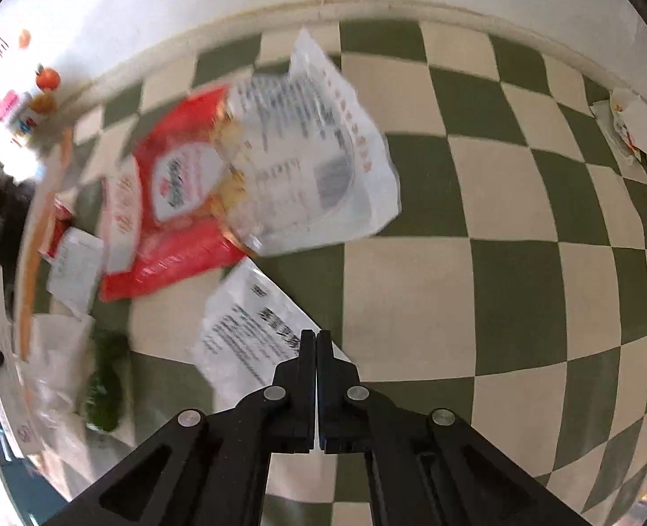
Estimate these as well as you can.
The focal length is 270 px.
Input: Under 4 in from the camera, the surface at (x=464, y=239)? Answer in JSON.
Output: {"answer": false}
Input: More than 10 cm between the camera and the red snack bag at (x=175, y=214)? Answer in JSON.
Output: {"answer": true}
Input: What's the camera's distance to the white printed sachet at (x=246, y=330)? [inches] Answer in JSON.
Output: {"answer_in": 6.0}
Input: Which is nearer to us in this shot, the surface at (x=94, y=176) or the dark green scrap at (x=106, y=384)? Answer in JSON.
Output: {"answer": "dark green scrap at (x=106, y=384)"}
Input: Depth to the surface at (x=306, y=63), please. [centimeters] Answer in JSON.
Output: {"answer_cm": 15.6}
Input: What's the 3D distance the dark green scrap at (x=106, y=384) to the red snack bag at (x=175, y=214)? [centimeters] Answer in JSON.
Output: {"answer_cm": 14.0}
